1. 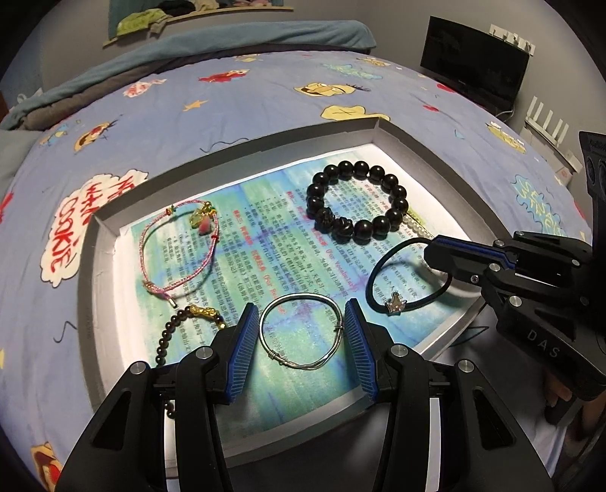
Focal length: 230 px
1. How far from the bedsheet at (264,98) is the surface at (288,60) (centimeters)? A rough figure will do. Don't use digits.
Forty-one centimetres
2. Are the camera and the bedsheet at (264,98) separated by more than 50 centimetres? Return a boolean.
False
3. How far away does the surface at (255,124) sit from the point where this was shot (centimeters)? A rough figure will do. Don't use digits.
Twenty-six centimetres
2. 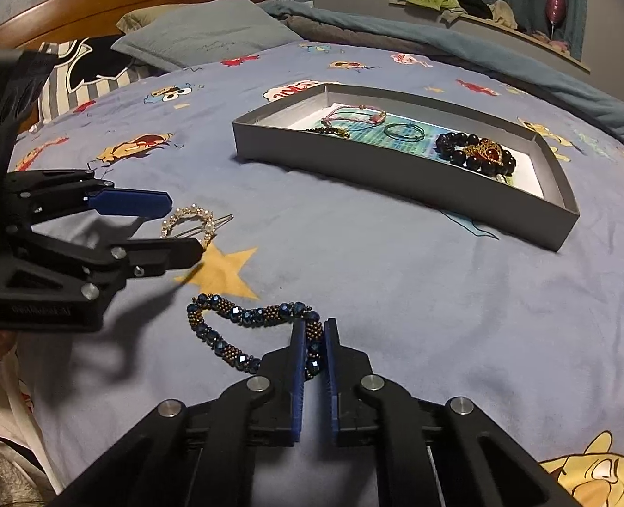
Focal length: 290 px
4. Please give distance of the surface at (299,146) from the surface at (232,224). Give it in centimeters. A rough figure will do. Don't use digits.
Nine centimetres
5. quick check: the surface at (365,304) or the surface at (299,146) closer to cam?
The surface at (365,304)
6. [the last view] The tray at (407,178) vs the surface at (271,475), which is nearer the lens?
The surface at (271,475)
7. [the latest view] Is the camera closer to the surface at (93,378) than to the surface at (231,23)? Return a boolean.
True
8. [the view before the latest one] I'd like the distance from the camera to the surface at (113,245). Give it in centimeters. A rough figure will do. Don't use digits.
Fifteen centimetres
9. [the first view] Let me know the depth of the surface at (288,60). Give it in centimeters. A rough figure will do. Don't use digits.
Fifty-five centimetres
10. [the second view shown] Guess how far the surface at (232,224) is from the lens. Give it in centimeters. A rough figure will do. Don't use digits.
Eighteen centimetres
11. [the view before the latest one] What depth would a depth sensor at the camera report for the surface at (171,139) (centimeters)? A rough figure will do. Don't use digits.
Twenty-five centimetres
